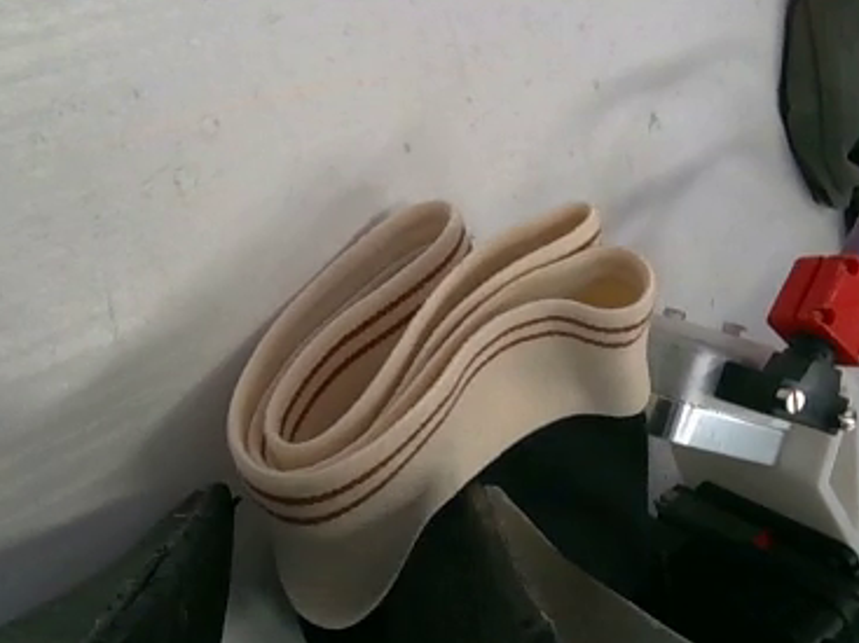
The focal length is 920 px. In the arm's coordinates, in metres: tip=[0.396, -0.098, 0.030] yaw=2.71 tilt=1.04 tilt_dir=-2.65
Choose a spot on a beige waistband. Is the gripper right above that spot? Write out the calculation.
Beige waistband: at (427, 351)
Going straight down, the gripper lands at: (353, 497)
Error right in the image ≈ 0.007 m
Error up in the image ≈ 0.024 m
Image right, in the arm's axes = (cos(yaw), sin(yaw)) = (cos(2.71), sin(2.71)) = (-0.908, 0.418)
Image up, in the arm's axes = (-sin(yaw), cos(yaw)) = (-0.418, -0.908)
Move = error right × image right + error up × image up = 0.007 × (-0.908, 0.418) + 0.024 × (-0.418, -0.908) = (-0.016, -0.019) m
Goal = tip + move = (0.396, -0.098) + (-0.016, -0.019) = (0.380, -0.117) m
Length of the move = √((-0.016)² + (-0.019)²) = 0.025 m
Lined up (within 0.02 m)? 0.025 ≥ 0.02, so no
